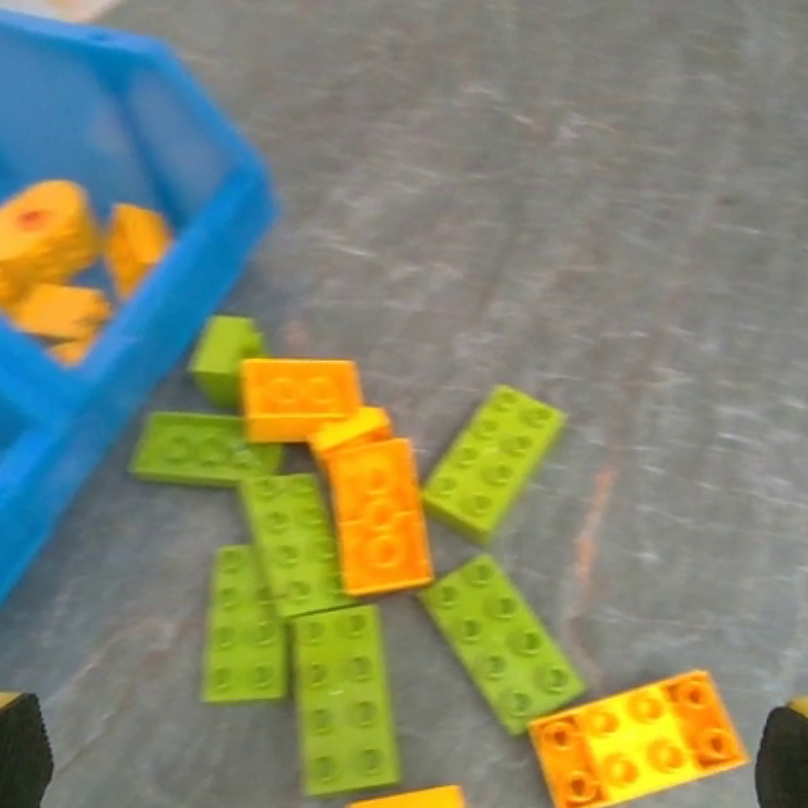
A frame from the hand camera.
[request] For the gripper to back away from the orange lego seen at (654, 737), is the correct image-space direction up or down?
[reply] up
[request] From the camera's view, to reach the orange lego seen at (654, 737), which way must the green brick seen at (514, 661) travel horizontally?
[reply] right
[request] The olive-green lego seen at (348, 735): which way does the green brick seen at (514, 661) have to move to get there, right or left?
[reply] left
